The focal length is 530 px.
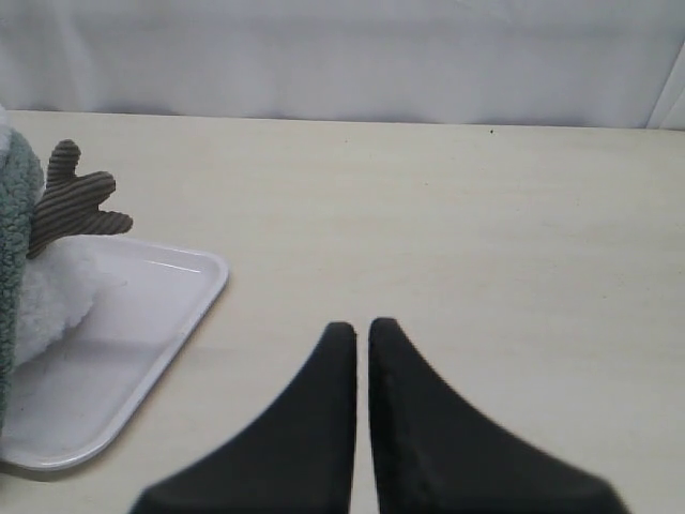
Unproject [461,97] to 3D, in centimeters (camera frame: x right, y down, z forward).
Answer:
(15.4, -17.7, 67.7)

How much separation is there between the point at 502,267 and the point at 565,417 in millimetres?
148

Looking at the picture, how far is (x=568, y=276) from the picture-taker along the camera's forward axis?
43.5 centimetres

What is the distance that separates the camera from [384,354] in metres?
0.097

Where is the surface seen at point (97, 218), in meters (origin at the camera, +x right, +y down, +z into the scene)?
(-0.138, -0.010, 0.302)

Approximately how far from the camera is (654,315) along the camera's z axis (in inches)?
15.67

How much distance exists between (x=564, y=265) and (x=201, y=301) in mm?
299

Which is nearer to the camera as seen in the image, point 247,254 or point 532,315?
point 532,315

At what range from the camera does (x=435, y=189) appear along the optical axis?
553 mm

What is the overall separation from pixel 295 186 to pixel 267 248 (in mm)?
113

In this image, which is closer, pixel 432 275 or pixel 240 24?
pixel 432 275

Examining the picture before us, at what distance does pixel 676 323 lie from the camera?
390mm

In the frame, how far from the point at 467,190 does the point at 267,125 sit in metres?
0.279

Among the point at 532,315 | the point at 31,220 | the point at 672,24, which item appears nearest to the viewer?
the point at 31,220

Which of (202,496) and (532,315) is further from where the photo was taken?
(532,315)

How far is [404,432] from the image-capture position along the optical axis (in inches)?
2.79

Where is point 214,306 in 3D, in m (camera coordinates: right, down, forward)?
(-0.095, 0.053, 0.397)

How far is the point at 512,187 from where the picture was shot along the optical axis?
557mm

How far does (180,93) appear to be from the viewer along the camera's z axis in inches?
27.19

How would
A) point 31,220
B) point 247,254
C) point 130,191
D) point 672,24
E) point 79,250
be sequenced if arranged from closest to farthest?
point 31,220
point 79,250
point 247,254
point 130,191
point 672,24

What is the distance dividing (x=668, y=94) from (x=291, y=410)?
0.744 meters

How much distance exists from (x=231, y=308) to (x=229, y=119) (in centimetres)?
37.4

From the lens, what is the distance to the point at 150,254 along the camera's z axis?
0.445 metres
